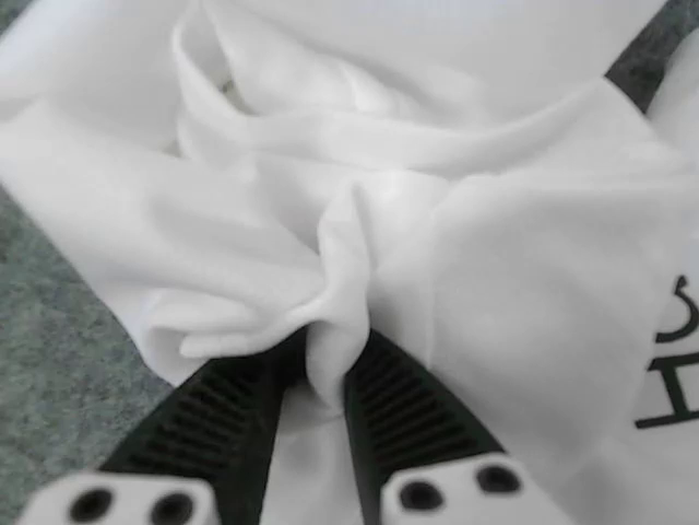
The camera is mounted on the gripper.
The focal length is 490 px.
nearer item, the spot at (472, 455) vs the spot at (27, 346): the spot at (472, 455)
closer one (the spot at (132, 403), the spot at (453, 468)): the spot at (453, 468)
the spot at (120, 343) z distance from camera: 120 mm
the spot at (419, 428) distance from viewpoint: 104 mm
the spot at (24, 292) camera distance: 116 mm
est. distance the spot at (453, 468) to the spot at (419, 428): 15 mm
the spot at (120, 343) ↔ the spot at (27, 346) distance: 22 mm
